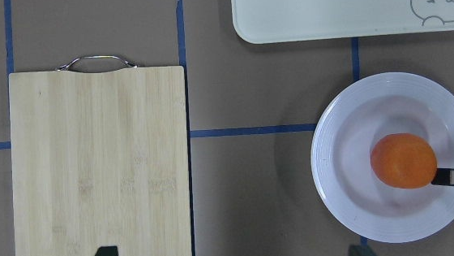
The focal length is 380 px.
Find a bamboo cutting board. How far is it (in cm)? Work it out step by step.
Position in the image: (100, 141)
Endpoints: (13, 194), (188, 187)
Size in pixels = √((188 − 13)² + (194 − 187)²) = 175 px
Real size ≈ 24.3 cm
Distance = focal length × real size / size in pixels = 380 × 24.3 / 175 = 52.8 cm
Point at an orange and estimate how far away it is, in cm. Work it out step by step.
Position in the image: (403, 159)
Endpoints: (403, 133), (403, 188)
Size in pixels = 188 − 133 = 55 px
Real size ≈ 6.8 cm
Distance = focal length × real size / size in pixels = 380 × 6.8 / 55 = 47.0 cm
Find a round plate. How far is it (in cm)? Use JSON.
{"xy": [388, 102], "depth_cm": 50.2}
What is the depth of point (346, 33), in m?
0.521
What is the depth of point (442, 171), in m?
0.461
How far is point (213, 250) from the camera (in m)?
0.526
